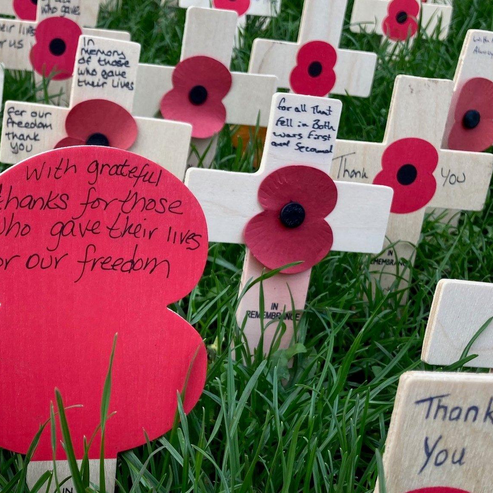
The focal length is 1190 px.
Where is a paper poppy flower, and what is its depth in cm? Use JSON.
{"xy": [292, 218], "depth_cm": 42.3}
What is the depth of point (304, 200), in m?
0.426
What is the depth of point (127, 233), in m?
0.344
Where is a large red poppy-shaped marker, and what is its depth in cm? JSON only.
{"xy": [78, 302], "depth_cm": 34.6}
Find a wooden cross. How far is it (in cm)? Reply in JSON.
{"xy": [289, 212], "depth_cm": 42.2}
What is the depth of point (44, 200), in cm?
33.8
